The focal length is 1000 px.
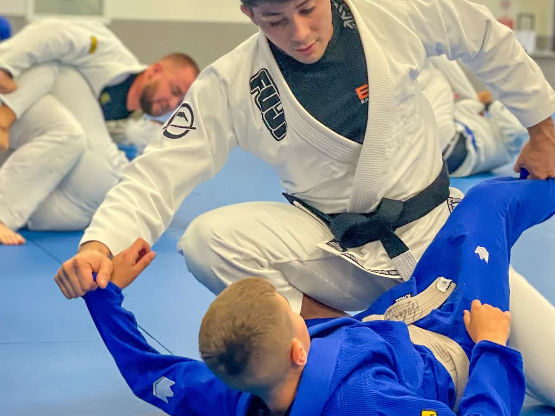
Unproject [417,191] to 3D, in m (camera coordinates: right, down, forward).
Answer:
(0.37, -0.04, 2.68)

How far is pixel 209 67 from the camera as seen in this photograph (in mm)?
2428

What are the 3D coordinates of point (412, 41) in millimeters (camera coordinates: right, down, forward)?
(345, -430, 2587)

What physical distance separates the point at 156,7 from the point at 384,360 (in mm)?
15522

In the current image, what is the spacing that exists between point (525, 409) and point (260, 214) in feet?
2.65

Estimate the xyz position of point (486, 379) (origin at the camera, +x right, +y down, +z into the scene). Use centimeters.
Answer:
(42, 35, 207)

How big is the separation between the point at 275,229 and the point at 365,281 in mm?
278

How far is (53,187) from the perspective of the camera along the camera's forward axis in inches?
181

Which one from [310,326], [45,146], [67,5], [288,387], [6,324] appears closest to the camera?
[288,387]

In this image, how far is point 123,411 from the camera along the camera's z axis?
2.37m

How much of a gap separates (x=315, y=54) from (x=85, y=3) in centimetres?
1468

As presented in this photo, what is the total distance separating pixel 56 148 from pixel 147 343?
250cm

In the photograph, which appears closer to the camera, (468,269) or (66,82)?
(468,269)

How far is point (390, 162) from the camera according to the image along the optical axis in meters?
2.57

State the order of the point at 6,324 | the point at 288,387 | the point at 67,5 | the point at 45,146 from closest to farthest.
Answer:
the point at 288,387, the point at 6,324, the point at 45,146, the point at 67,5

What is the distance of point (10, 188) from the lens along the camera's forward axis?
450 cm

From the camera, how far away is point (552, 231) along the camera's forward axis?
5052mm

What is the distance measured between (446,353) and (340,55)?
768 millimetres

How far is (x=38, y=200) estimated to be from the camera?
4.56m

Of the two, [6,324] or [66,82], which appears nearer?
[6,324]

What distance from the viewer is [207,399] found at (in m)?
2.15

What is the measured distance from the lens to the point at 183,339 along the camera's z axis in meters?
2.95

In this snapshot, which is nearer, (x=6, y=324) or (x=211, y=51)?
(x=6, y=324)
